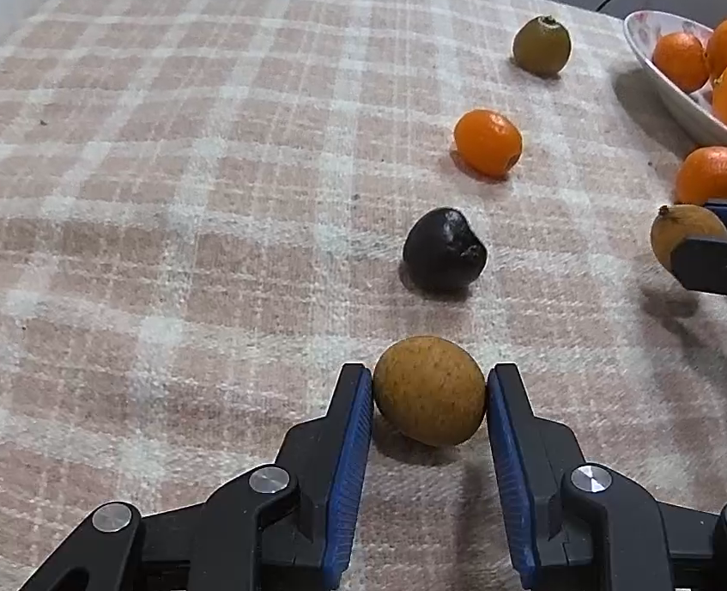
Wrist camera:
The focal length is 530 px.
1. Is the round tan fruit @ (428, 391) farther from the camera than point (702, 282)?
no
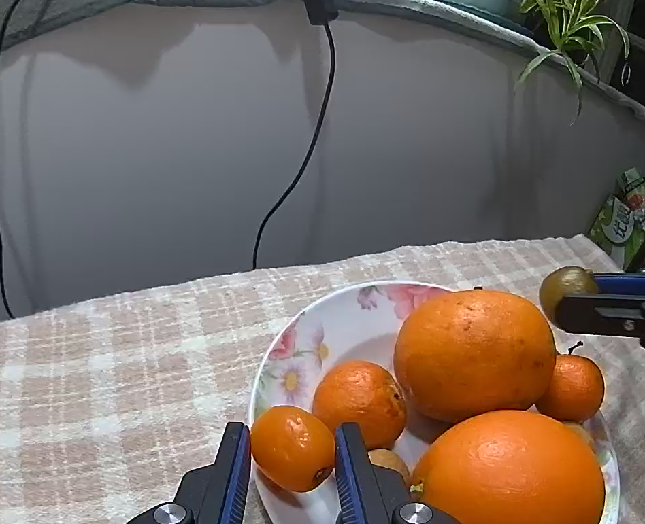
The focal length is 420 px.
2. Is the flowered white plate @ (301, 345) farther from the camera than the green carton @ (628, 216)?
no
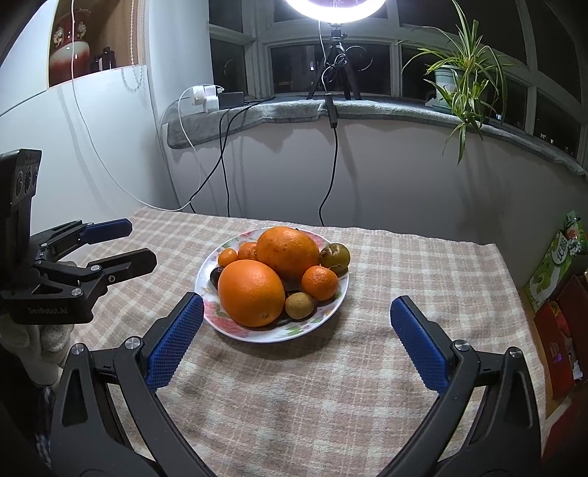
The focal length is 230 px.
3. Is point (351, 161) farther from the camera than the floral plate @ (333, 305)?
yes
